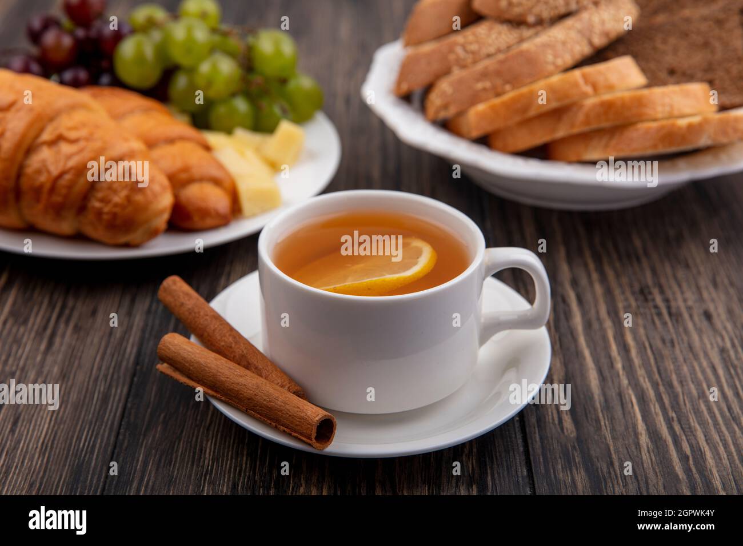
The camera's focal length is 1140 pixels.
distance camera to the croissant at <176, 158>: 59.7 cm.
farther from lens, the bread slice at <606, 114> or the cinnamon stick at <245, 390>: The bread slice.
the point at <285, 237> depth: 46.8 cm.
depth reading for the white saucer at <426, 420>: 44.6 cm.
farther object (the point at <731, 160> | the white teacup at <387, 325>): The point at <731, 160>.
